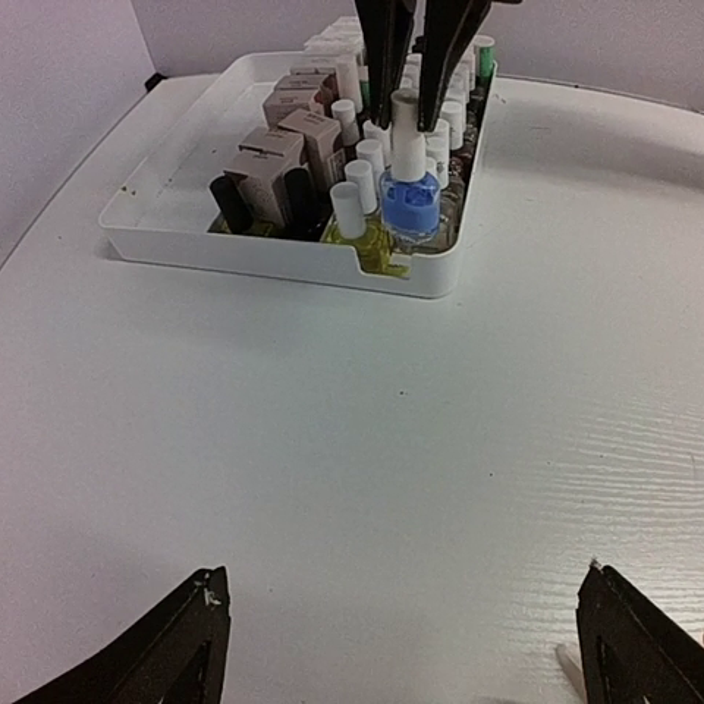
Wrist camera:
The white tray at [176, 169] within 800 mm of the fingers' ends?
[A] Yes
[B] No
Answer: A
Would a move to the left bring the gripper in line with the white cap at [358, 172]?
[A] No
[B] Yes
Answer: B
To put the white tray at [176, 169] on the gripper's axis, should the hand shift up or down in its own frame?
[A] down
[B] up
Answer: B
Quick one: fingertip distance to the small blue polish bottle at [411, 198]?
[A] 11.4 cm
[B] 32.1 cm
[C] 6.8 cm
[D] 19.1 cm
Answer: D
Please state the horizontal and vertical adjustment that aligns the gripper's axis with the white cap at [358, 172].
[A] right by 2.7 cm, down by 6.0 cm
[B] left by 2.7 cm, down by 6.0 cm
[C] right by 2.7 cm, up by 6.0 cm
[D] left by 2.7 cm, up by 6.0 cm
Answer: D
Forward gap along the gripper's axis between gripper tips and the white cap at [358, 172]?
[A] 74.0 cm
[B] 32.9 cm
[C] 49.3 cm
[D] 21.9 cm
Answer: D
